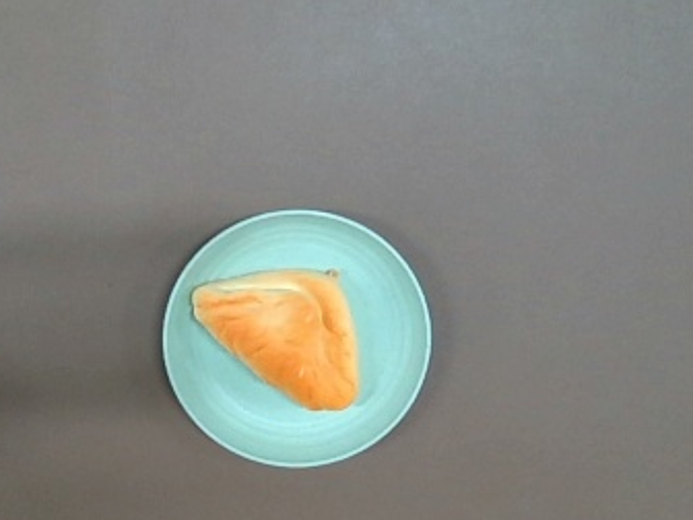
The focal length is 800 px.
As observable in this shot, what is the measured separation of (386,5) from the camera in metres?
0.578

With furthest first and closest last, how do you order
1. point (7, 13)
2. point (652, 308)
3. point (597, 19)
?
1. point (652, 308)
2. point (597, 19)
3. point (7, 13)

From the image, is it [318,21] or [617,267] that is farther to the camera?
[617,267]

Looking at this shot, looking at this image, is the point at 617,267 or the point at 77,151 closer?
the point at 77,151

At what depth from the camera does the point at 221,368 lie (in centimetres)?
60.4

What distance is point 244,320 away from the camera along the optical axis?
22.27 inches

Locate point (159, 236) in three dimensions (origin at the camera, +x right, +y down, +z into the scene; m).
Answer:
(-0.140, -0.017, 0.591)

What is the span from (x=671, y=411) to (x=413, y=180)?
0.923 feet

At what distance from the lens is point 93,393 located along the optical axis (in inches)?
23.88

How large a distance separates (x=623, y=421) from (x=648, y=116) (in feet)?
0.778

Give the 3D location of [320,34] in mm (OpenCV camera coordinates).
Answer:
(-20, -159, 577)

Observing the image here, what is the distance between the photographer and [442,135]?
0.597m

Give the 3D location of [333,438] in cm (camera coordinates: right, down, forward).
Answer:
(-1.1, 14.0, 61.6)

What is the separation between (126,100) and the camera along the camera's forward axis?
0.572 m

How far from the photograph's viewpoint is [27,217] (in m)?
0.580

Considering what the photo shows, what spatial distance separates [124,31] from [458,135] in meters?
0.250

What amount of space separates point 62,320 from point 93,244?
6.5 centimetres

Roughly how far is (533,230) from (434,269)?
79 millimetres

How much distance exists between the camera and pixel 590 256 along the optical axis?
24.48 inches

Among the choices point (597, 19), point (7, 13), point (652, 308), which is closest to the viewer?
point (7, 13)

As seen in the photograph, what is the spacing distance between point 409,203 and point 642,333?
0.211 meters

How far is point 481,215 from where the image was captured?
609mm
